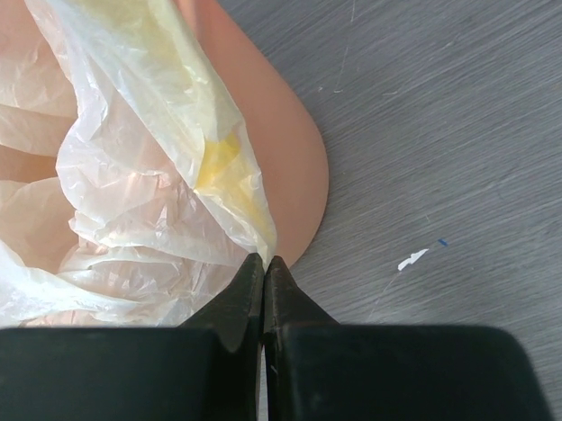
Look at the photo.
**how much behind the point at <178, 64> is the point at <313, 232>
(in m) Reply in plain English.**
Depth difference is 0.200 m.

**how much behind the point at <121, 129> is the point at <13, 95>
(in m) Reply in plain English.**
Depth difference is 0.049 m.

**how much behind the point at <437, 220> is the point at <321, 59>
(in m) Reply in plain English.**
Depth difference is 0.058 m.

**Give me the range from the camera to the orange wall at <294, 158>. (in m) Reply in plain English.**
About 0.297 m.

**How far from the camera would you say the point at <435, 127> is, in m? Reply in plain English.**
About 0.329 m from the camera.

